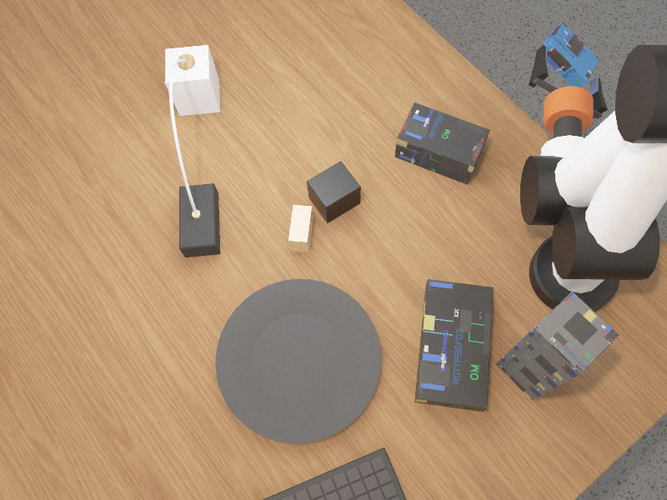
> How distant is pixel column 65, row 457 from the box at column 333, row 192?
559 millimetres
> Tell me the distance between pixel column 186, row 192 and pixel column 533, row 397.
620 millimetres
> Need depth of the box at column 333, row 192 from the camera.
988 millimetres
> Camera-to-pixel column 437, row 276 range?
998 millimetres
